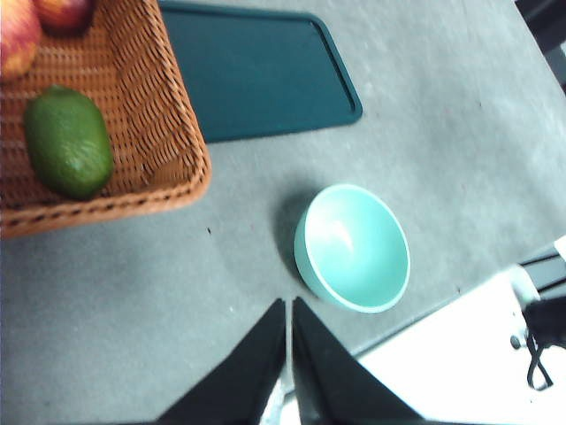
The lateral and vertical move bringing the gripper in line with the wicker basket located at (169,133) is 10 cm to the left and 2 cm up.
The lateral and vertical move bringing the gripper in line with the avocado is 15 cm to the left and 2 cm up.
The forward offset of the avocado from the gripper's fingertips along the gripper's axis is 16 cm.
Counting only the direction the gripper points, the wicker basket is ahead of the jaw tips by 22 cm.
